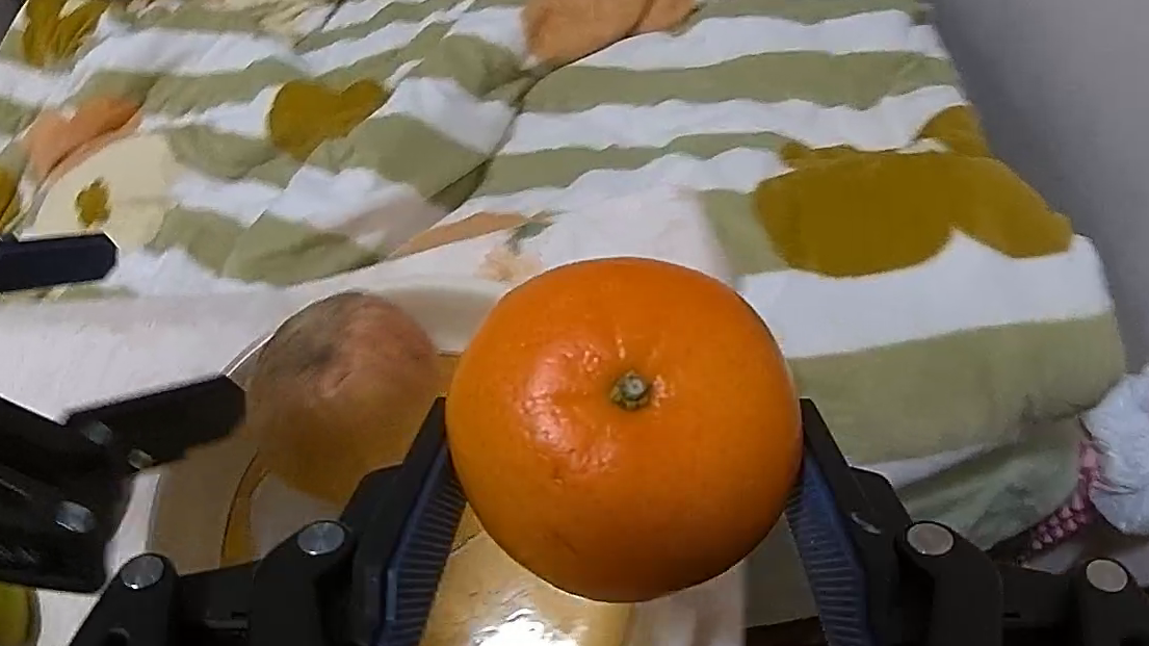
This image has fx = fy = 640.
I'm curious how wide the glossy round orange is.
The real-world width of the glossy round orange is close to 54 mm.
